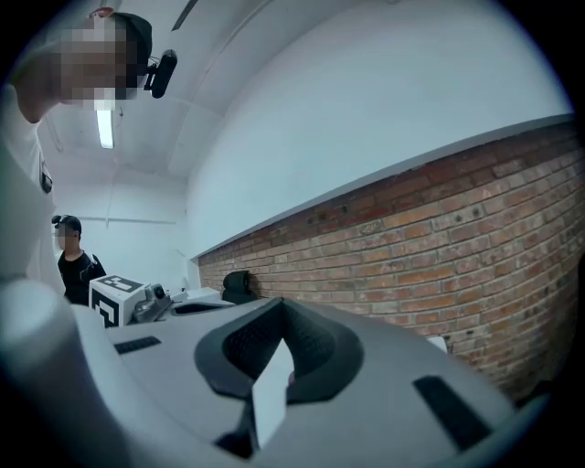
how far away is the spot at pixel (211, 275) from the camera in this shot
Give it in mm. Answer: About 1650 millimeters.
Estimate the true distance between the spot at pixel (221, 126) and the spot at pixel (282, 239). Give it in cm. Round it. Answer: About 161 centimeters.
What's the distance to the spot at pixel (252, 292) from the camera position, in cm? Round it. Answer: About 89 centimeters.
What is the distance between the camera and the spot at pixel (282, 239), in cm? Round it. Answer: About 85 centimeters.
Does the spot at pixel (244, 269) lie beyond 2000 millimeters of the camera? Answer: Nope.
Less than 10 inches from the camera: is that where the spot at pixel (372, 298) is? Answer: Nope.
